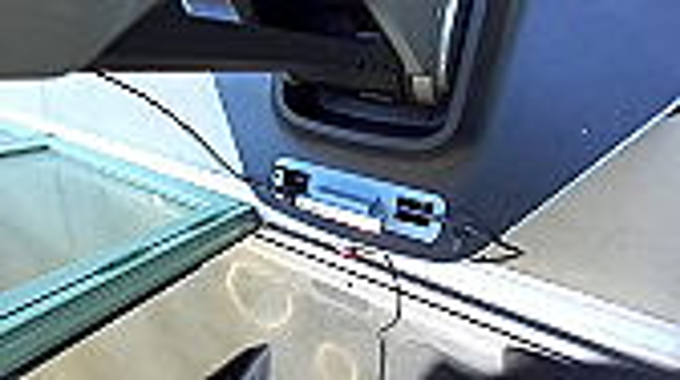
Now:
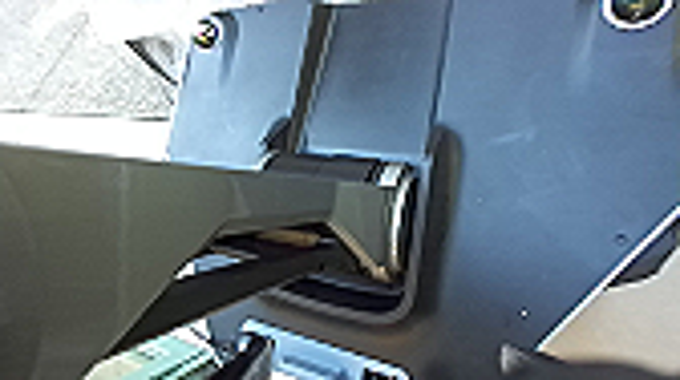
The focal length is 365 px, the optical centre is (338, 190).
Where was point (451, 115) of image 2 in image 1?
out of view
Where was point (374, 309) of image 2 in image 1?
[412, 135]
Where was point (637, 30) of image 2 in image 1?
out of view
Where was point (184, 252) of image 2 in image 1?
out of view
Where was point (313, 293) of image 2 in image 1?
[349, 124]
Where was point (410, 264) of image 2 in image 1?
[458, 82]
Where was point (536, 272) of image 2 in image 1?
[606, 87]
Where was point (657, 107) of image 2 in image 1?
out of view
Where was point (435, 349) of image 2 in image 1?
[476, 175]
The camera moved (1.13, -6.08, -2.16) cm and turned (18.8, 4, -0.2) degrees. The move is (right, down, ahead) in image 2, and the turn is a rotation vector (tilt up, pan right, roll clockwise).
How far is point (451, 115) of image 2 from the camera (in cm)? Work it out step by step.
Same point in image 1: out of view, so can't triangulate
Estimated depth ≈ 39.9 cm
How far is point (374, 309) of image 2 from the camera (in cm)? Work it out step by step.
Same point in image 1: (412, 135)
Lens distortion: small
With the camera's turn undone = (412, 135) rotated by (-18.8, -4, 0.2) degrees = (386, 256)
Parallax in y = 256 - 309 = -53 px
Pixels from centre = 256 - 190 = 66 px
Depth = (focal length * move down - pixels from centre * move ahead) / parallax = (365 * (-6.08) - 66 * (-2.16)) / (-53) = (-2219.2 - (-142.56)) / (-53) = -2076.64 / (-53) = 39.2 cm
